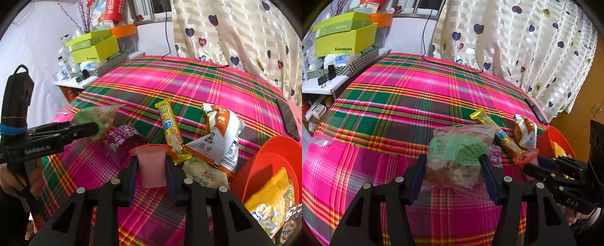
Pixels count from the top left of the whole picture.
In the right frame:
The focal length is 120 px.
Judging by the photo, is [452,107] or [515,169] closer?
[515,169]

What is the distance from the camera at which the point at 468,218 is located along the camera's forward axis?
11.5 cm

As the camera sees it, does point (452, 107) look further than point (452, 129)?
Yes

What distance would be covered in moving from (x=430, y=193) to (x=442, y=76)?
12.85 inches

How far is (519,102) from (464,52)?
39.5 cm

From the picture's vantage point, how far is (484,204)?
0.133m

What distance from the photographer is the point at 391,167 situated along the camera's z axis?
0.431 ft

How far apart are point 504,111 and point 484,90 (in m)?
0.101

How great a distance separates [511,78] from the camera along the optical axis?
595 millimetres

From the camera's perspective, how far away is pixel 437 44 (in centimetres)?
49.5

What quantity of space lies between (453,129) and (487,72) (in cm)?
61.0

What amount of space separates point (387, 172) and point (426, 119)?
0.115 m

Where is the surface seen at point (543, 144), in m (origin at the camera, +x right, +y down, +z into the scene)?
(0.226, 0.044, 0.219)

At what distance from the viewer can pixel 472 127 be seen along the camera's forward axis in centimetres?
13.3

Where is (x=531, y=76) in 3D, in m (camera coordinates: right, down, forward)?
(0.577, -0.366, 0.639)

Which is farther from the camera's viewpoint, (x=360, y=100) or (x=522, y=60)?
(x=522, y=60)

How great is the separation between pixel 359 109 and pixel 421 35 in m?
0.566

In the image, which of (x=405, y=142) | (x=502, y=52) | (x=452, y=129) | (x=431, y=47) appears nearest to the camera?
(x=452, y=129)

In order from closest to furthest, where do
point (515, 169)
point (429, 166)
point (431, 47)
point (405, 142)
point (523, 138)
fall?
point (429, 166)
point (405, 142)
point (515, 169)
point (523, 138)
point (431, 47)

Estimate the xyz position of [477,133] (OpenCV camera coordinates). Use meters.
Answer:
(0.027, 0.006, 0.120)

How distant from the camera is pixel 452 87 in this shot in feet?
1.027

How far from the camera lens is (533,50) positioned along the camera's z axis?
48.1 centimetres

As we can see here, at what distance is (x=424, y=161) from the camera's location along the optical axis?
10.2cm
